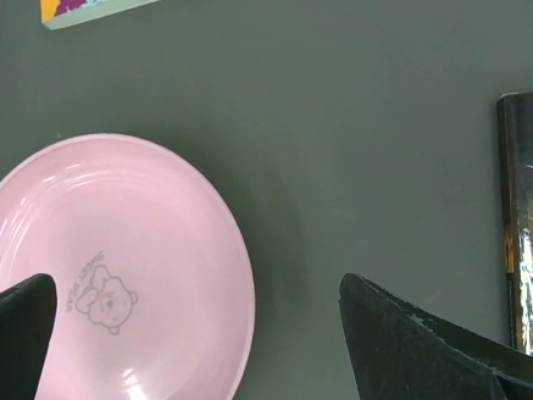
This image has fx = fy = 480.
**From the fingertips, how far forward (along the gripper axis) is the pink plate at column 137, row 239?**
Looks like 101 mm.

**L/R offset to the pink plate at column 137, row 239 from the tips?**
Approximately 40 mm to the left.

